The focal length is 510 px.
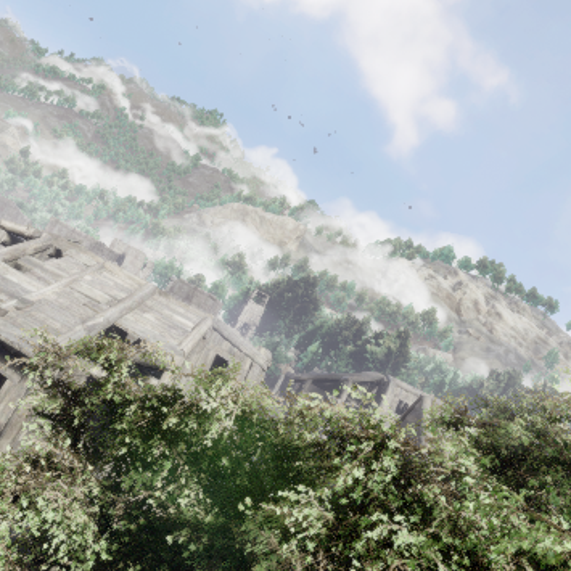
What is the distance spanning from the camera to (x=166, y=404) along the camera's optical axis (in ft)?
23.9

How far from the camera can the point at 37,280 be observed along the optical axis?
53.0 ft

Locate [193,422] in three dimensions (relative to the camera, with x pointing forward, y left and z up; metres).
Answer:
(6.78, 1.23, -1.74)

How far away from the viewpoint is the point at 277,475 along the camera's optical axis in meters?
7.78

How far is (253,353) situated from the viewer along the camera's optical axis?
1833 cm

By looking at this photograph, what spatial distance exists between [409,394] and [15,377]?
26.9 meters

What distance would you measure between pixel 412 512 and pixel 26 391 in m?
11.7

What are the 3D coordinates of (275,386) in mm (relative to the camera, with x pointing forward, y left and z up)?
(69019, 1719, -12933)

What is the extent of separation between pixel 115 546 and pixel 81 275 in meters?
12.4

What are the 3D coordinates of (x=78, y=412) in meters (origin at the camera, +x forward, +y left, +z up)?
(8.00, 3.28, -1.95)

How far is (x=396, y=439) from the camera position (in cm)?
555

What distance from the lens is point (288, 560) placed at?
15.9 ft

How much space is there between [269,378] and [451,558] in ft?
241

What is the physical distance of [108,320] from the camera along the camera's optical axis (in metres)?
15.4

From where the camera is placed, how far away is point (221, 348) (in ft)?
60.2

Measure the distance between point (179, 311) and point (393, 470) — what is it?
13794mm

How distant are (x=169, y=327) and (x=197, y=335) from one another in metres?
0.94

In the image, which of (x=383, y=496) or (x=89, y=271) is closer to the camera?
(x=383, y=496)

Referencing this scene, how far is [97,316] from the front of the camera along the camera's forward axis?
15172mm
